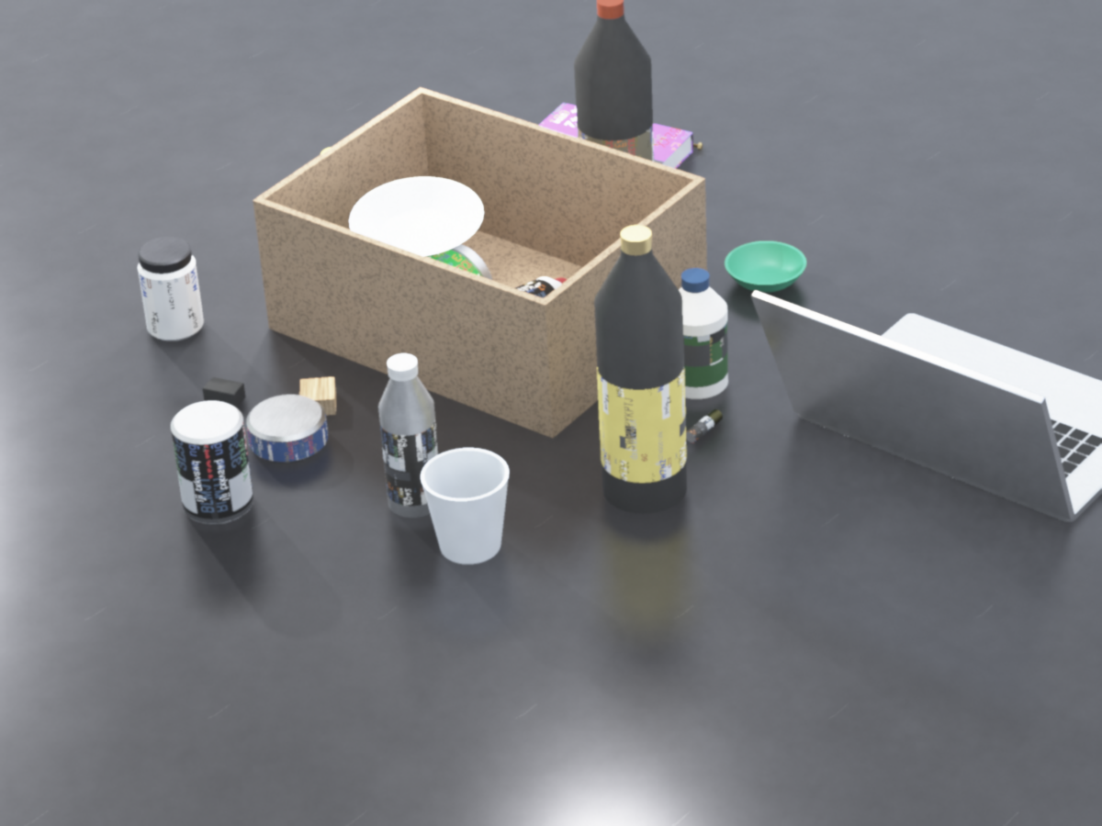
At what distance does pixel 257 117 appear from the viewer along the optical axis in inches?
142.71

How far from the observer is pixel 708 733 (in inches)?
103.40

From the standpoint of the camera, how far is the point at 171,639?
9.107 feet

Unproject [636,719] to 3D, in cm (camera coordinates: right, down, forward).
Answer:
(8.0, 28.8, 264.7)

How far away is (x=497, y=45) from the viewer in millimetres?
3755

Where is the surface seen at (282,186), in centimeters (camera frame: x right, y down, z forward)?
(-29.9, -25.2, 314.5)

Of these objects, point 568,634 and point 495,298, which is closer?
point 568,634

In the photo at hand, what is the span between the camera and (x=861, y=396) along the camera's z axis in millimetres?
2902

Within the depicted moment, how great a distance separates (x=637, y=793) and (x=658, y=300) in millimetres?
502

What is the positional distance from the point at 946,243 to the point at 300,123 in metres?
0.856

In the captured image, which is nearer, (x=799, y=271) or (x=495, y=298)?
(x=495, y=298)

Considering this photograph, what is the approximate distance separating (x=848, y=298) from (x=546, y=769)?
84.3cm

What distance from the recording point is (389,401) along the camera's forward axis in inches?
112.19

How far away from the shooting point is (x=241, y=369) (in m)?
3.156

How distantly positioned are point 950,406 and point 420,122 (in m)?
0.827

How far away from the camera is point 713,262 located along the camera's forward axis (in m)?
3.293

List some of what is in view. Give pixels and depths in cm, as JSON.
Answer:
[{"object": "block", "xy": [320, 392], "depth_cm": 307.5}, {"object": "can", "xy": [212, 463], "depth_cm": 287.4}]
